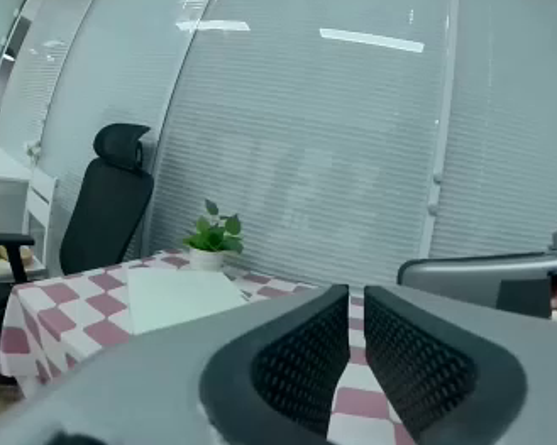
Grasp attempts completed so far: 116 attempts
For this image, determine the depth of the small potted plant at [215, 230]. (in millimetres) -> About 802 millimeters from the camera.
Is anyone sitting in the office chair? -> No, it's empty.
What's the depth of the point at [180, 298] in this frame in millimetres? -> The point at [180, 298] sits about 554 millimeters away.
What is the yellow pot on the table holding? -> The pot is white; it holds a leafy plant.
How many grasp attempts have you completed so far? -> I have completed 116 grasp attempts so far.
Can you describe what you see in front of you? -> Beyond my gripper is a table with a checkered cloth, a leafy potted plant and a flat white item on it, with a black office chair and blinds behind.
